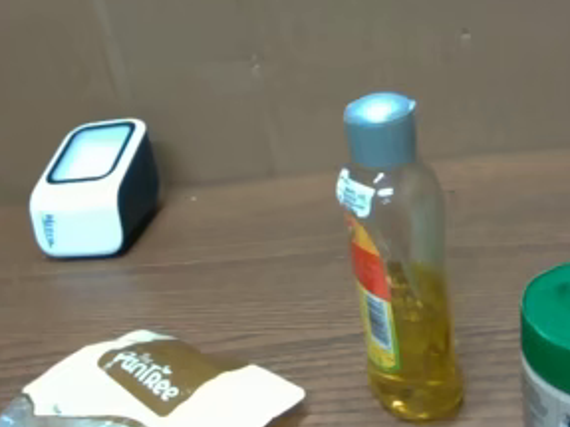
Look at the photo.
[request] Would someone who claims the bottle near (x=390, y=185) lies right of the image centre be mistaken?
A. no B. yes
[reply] A.
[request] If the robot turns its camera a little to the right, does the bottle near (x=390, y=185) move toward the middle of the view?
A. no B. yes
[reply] B.
